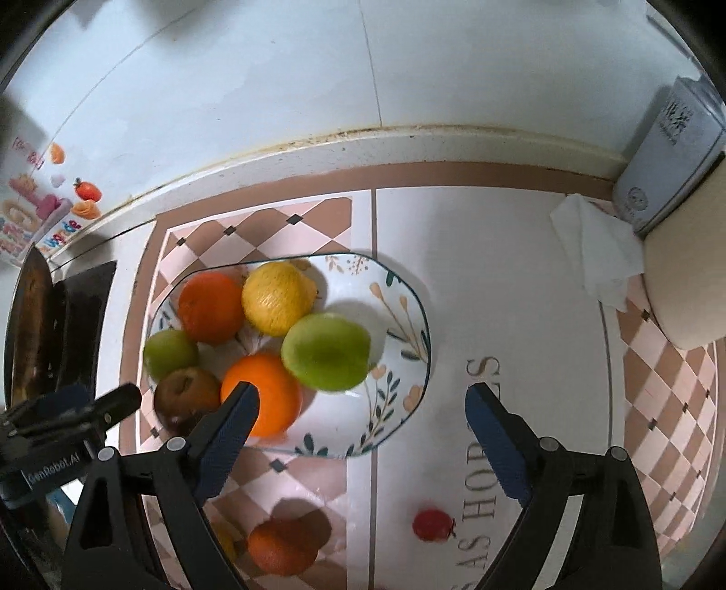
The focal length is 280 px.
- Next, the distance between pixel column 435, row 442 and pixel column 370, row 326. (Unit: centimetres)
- 10.7 centimetres
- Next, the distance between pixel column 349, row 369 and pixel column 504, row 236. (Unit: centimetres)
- 18.8 centimetres
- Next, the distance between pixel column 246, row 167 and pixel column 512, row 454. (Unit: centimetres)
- 33.8 centimetres
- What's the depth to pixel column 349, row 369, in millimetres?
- 174 millimetres
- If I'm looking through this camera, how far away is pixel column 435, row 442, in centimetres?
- 19.5 centimetres
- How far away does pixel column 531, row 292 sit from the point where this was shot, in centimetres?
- 21.6 centimetres
